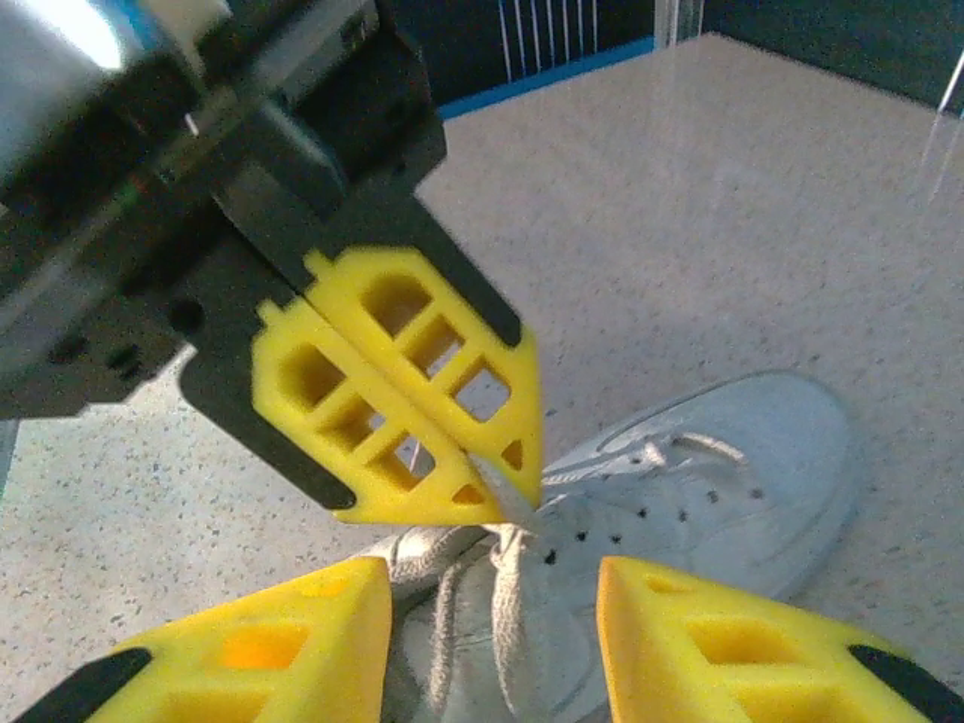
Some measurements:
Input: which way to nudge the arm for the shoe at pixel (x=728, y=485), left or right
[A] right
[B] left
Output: [A] right
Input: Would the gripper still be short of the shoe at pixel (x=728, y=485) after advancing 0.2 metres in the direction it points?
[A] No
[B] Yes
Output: [A] No
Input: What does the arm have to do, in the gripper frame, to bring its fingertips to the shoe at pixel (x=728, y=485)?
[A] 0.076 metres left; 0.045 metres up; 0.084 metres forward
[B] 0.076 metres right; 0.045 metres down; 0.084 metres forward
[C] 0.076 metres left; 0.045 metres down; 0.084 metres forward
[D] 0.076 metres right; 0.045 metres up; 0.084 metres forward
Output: [B] 0.076 metres right; 0.045 metres down; 0.084 metres forward
